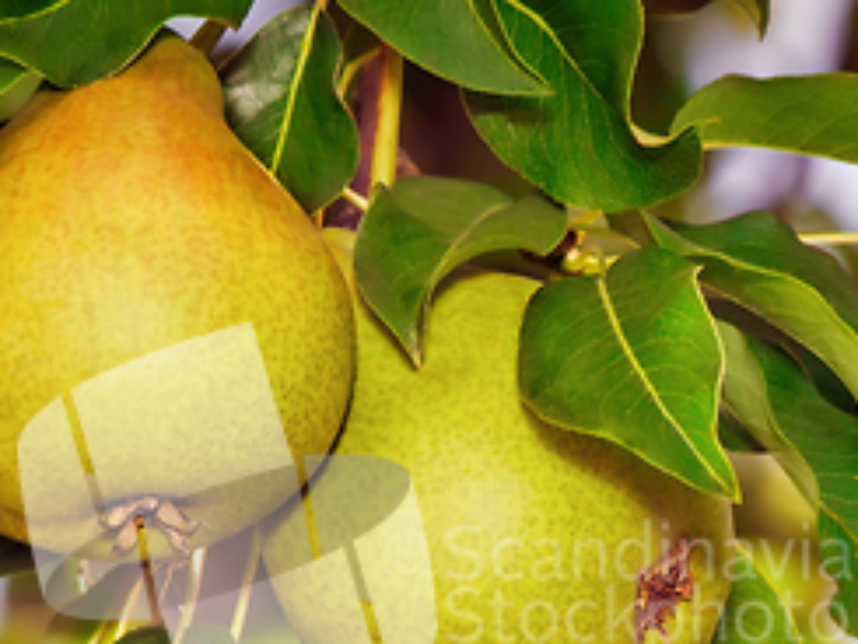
Before I do anything, I need to know how wide the pear stem at pixel <386, 120> is. Measure in centimetres. Leave out the unit.
=> 0.4
Which lies at the greater depth: the pear stem at pixel <386, 120> or the ripe pear at pixel <113, 313>?
=> pear stem
Between the pear stem at pixel <386, 120> and the ripe pear at pixel <113, 313>, how far is it, in centimetres? Leave out the unit.
=> 8.6
